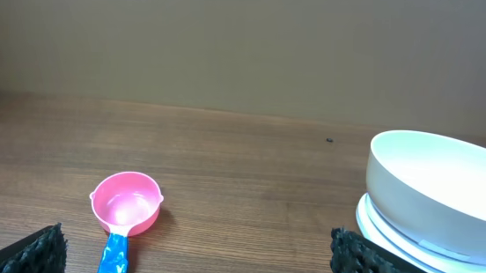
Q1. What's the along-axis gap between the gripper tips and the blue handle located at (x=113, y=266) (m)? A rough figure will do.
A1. 0.11 m

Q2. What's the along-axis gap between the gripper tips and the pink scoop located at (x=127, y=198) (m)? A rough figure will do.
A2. 0.20 m

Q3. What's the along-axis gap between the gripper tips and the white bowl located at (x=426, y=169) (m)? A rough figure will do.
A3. 0.24 m

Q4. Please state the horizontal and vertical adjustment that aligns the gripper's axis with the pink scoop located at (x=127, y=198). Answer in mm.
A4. 89 mm left, 130 mm down

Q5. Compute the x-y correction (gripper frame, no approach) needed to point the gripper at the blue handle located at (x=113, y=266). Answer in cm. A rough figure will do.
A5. 8 cm left, 14 cm down

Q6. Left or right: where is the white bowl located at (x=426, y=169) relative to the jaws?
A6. Right

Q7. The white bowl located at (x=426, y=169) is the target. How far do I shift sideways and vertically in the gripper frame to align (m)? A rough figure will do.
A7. 0.28 m right, 0.12 m down

